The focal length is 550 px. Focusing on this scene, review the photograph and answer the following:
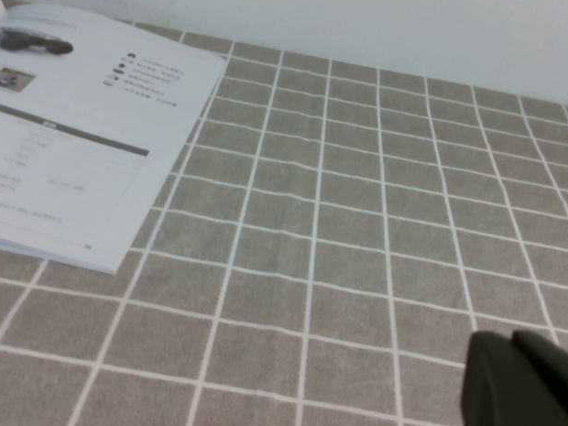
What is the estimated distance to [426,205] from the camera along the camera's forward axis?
0.410m

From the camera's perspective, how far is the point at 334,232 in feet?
1.205

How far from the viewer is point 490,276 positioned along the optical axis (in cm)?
36.4

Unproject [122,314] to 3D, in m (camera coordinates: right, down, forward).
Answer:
(-0.083, 0.052, 0.286)

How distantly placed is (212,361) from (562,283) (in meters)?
0.243

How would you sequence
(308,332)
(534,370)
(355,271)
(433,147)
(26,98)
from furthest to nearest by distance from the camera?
(433,147)
(26,98)
(355,271)
(308,332)
(534,370)

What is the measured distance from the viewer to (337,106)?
500 mm

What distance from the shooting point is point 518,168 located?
18.67 inches

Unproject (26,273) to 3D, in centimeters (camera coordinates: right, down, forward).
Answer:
(-13.6, 3.2, 29.5)

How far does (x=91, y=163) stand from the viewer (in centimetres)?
37.0

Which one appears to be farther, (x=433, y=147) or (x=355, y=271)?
(x=433, y=147)

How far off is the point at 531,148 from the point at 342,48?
20.6cm

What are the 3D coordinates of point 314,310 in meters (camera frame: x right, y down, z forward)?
(0.017, 0.055, 0.312)

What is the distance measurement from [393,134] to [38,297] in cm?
31.4

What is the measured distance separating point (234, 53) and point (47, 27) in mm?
167

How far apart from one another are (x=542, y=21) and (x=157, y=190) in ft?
1.330

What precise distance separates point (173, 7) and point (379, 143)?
250mm

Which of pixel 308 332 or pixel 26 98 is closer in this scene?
pixel 308 332

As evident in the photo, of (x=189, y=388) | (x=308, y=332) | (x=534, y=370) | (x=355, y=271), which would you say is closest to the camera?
(x=534, y=370)

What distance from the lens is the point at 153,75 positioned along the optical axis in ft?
1.556

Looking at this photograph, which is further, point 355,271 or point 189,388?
point 355,271

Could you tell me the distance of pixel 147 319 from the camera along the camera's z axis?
286mm

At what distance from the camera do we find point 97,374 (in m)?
0.258
